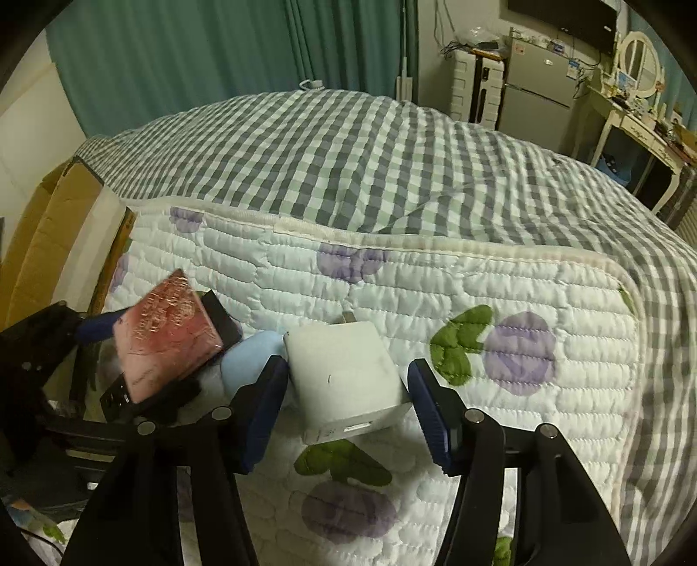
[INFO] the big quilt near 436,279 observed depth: 144 mm.
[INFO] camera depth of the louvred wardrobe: Not in the image.
